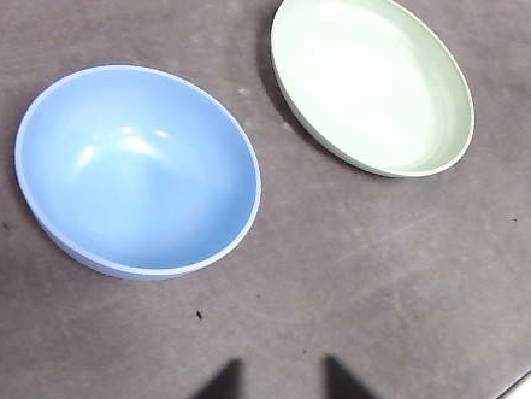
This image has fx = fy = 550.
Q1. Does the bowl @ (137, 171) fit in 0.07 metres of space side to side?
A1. No.

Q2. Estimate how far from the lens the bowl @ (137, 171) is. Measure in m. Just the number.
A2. 0.354

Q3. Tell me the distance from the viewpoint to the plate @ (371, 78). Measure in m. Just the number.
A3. 0.494

